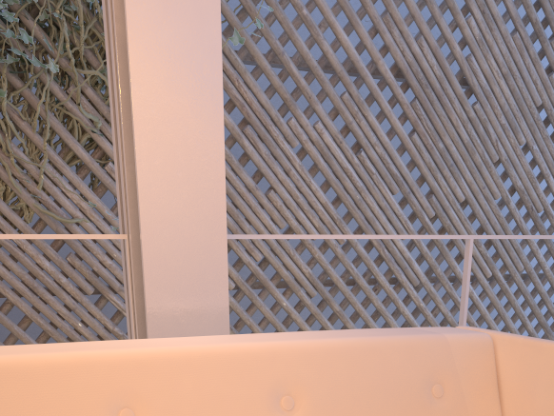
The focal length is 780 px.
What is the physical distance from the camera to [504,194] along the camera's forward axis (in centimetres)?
388

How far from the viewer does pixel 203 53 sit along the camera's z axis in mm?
1455

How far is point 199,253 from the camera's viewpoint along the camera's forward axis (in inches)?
56.7

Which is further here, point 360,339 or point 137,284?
point 137,284

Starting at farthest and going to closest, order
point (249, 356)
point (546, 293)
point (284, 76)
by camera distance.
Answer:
point (546, 293)
point (284, 76)
point (249, 356)

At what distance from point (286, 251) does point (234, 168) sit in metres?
0.36

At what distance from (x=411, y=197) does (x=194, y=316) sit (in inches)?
91.0

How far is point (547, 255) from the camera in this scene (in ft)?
13.5

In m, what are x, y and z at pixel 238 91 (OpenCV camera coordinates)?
(-0.14, -0.37, 3.27)

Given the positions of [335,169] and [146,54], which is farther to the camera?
[335,169]

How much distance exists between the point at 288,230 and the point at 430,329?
7.07 feet

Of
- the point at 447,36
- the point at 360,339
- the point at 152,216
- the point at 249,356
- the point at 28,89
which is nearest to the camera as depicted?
the point at 249,356

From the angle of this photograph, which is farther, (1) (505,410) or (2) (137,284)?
(2) (137,284)

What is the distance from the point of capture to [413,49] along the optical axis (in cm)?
363

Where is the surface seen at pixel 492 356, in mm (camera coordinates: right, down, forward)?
(328, 205, 1216)

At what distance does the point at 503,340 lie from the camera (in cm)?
122

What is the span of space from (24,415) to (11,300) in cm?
197

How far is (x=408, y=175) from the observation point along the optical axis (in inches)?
142

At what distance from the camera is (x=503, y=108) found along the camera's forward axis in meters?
3.86

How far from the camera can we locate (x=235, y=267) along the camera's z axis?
329cm

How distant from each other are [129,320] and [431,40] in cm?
245

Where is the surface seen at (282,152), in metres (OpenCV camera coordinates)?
(0.02, -0.18, 3.33)

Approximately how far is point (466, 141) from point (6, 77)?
1.89 meters
